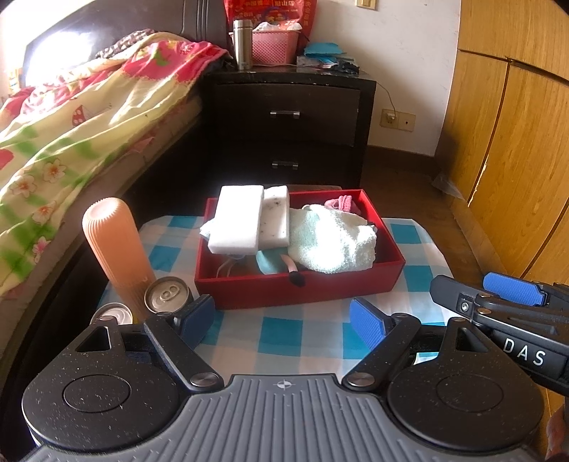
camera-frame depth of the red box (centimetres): 33.2
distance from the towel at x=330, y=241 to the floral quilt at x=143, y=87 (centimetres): 66.1
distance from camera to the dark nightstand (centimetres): 76.3
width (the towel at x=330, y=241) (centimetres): 10.7
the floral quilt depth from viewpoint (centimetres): 56.6
